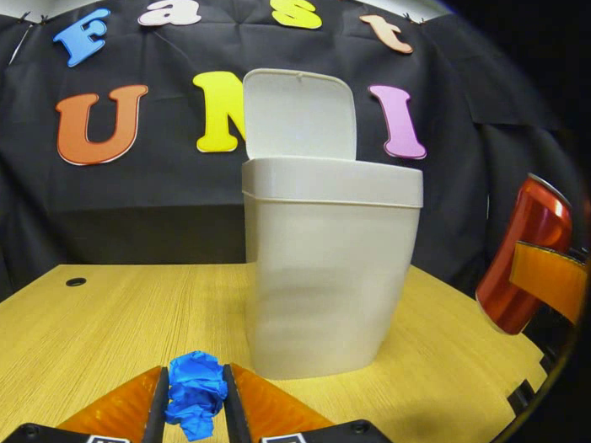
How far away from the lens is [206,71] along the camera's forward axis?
0.654m

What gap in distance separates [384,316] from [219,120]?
64.8cm

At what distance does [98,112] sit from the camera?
0.556 m

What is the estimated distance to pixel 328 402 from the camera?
0.744 feet

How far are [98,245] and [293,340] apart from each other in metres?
0.632

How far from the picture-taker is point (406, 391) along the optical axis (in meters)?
0.247

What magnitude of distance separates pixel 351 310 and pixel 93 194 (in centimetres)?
68.5

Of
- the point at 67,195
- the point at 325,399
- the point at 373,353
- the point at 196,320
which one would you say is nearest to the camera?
the point at 325,399

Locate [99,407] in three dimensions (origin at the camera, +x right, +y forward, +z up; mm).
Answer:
(-70, 60, -84)

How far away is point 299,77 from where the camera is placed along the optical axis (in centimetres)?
38.5

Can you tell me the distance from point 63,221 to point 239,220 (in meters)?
0.499

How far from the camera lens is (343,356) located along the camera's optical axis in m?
0.276

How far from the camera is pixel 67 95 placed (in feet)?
1.667

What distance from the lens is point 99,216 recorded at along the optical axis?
57.4 centimetres

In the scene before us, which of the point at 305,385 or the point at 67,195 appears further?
the point at 67,195

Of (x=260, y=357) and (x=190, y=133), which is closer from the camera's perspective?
(x=260, y=357)

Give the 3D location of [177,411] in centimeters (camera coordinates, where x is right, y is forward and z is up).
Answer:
(-4.5, 8.4, -9.7)

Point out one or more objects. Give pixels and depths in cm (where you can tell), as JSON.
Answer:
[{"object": "white bin", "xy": [329, 274], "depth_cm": 25.1}, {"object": "blue crumpled paper", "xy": [196, 389], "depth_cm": 9.6}, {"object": "wooden desk", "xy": [67, 330], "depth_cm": 25.9}, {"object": "can", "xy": [528, 222]}]
